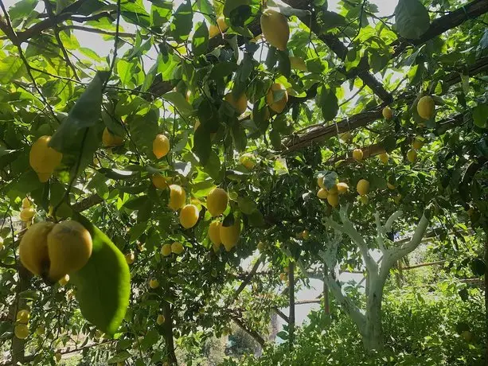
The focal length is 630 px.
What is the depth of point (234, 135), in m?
1.761
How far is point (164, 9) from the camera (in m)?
1.769
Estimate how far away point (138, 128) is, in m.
1.952
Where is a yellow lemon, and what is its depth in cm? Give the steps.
Location: (44, 158)
Endpoints: (41, 136), (46, 181)
Apparent size = sqrt((46 - 41)^2 + (181 - 136)^2) = 45 px
Actual size ≈ 9.9 cm
Depth = focal length * actual size / apparent size = 630 * 9.9 / 45 = 138.6 cm
